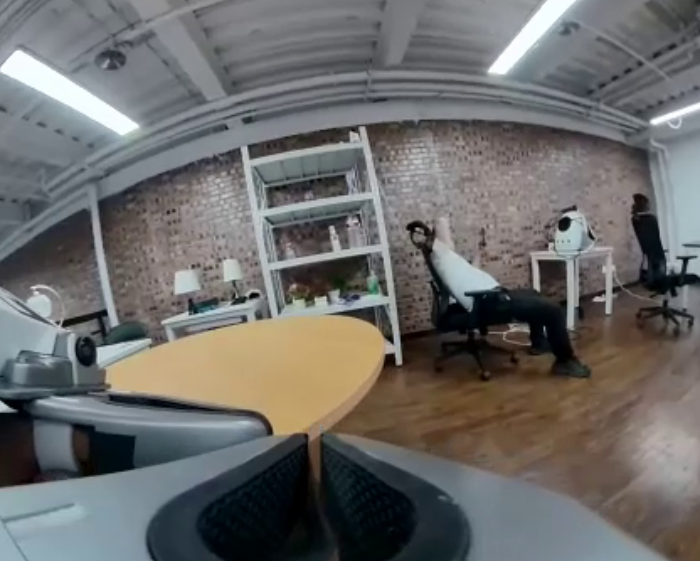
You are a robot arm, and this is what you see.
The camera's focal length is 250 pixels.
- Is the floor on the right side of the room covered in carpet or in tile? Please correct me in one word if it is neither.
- Wood
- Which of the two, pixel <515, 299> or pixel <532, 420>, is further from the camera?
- Pixel <515, 299>.
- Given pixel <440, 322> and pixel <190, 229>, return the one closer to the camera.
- Pixel <440, 322>.
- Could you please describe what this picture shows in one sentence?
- A wide-angle view of a room with a brick wall, where someone leans back in an office chair near a shelving unit and a rounded table, with dark gripper jaws in the foreground.
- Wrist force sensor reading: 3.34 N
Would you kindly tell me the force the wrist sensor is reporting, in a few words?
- 3.34 N
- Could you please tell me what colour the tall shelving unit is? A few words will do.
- It is white.
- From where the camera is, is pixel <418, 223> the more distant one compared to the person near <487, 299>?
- Yes.
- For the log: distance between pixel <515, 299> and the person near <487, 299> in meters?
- 0.20m.
